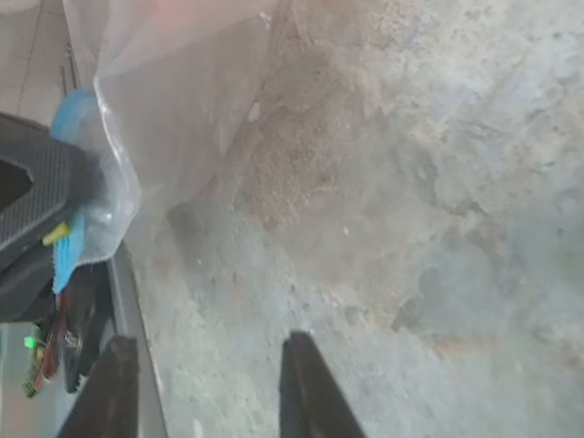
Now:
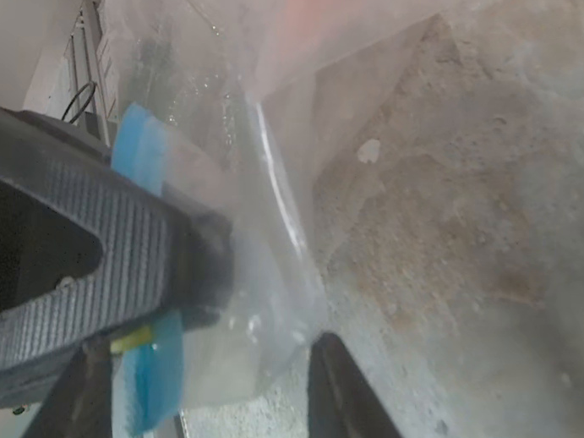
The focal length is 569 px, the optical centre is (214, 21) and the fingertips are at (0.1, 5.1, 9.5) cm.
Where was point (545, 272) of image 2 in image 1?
[337, 167]
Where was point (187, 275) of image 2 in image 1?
[81, 185]
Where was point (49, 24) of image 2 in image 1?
[10, 47]
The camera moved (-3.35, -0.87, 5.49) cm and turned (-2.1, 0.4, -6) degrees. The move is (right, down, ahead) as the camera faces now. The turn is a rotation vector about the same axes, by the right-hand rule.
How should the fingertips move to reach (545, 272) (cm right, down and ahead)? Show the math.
Match in image 1: (337, 167)
Lens distortion: small
Corrected for the turn = (337, 167) rotated by (2.1, -0.4, 6) degrees = (317, 156)
Parallax in x = 317 - 545 = -228 px
Pixels from centre = 317 - 214 = 103 px
Depth = (focal length * move right - pixels from centre * move ahead) / parallax = (569 * (-3.35) - 103 * 5.49) / (-228) = (-1906.15 - 565.47) / (-228) = -2471.62 / (-228) = 10.8 cm
Right of the camera ~ 6.3 cm
Down from the camera ~ 4.5 cm
From the fingertips = (right, down, depth) - fingertips = (6.3, 4.5, 10.8) - (0.1, 5.1, 9.5) = (6.2, -0.6, 1.3) cm
Would closing now pinch that exact spot? no
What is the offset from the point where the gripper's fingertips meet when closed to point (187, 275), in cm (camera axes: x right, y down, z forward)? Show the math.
Match in image 1: (81, 185)
Lens distortion: small
Corrected for the turn = (81, 185) rotated by (2.1, -0.4, 6) degrees = (63, 148)
Parallax in y = 148 - 275 = -127 px
Pixels from centre = 148 - 21 = 127 px
Depth = (focal length * move down - pixels from centre * move ahead) / parallax = (569 * (-0.87) - 127 * 5.49) / (-127) = (-495.03 - 697.23) / (-127) = -1192.26 / (-127) = 9.4 cm
Right of the camera ~ -0.4 cm
Down from the camera ~ 3.9 cm
From the fingertips = (right, down, depth) - fingertips = (-0.4, 3.9, 9.4) - (0.1, 5.1, 9.5) = (-0.5, -1.2, -0.1) cm
Would closing now pinch that exact spot? maybe
